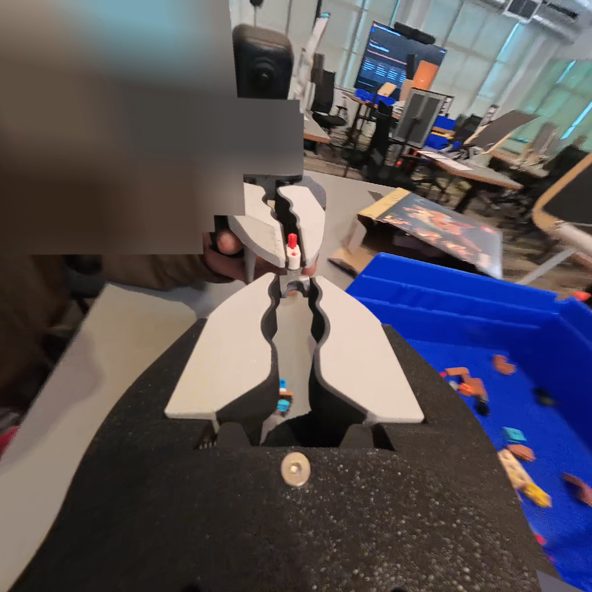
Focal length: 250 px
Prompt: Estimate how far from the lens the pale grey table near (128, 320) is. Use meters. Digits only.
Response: 0.293

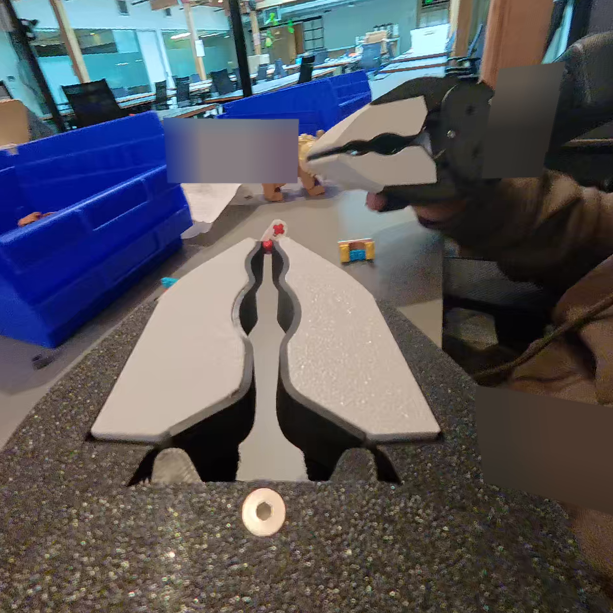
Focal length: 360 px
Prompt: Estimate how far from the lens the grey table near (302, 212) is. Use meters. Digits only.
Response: 0.468

